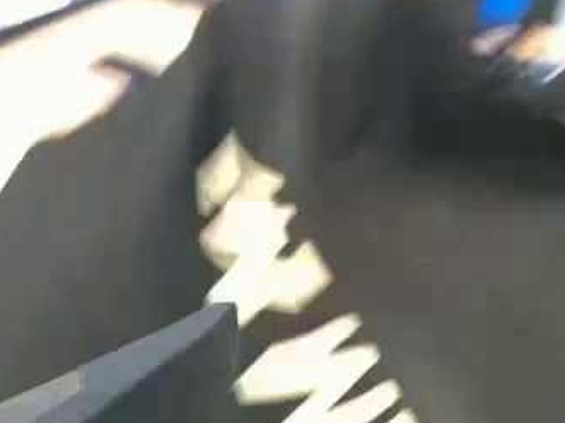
Check if point (174,17) is closer to camera than point (137,382). (yes/no) no
what depth is point (391,45) at 0.310 m
Which of these is closer to the viewer: point (169,46) or point (21,104)? point (21,104)
Please report the distance between the lens and point (67,104). 0.471 m
